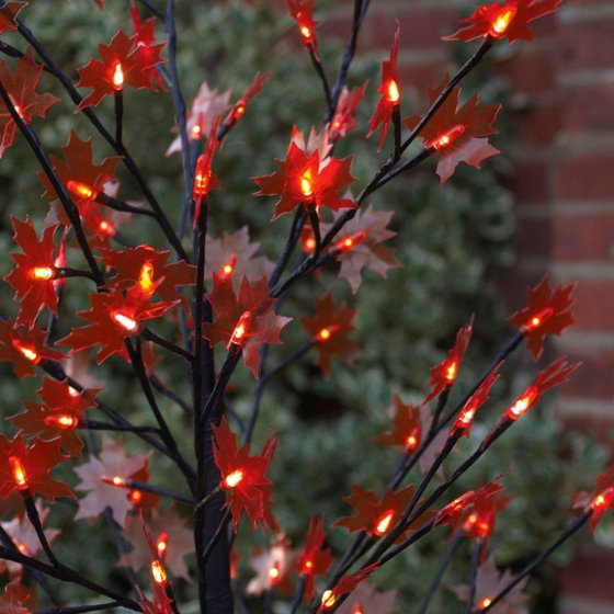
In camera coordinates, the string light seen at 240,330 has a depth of 67.7 centimeters.
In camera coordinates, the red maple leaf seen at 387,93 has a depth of 69.1 centimeters.
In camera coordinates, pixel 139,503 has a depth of 85.6 centimeters.
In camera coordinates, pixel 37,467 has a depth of 69.8 centimeters.
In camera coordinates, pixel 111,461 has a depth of 84.5 centimeters.
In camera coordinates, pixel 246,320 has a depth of 67.7 centimeters.
